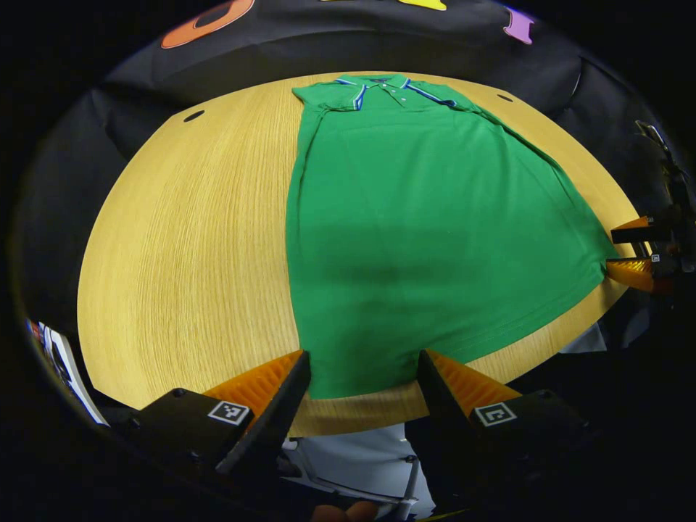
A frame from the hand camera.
Need depth of the surface at (462, 320) from the camera. In inches, please. Number only.
Answer: 5.3
From the viewpoint of this shot, is the surface at (471, 370) under 2 inches away? (Y/N)
Answer: N.
Now determine: the surface at (518, 312) or the surface at (470, 407), which is farther from the camera?
Answer: surface at (518, 312)
how far behind the surface at (396, 221), depth-wise, is the surface at (317, 136) in inches? Number only.
Answer: 2.3
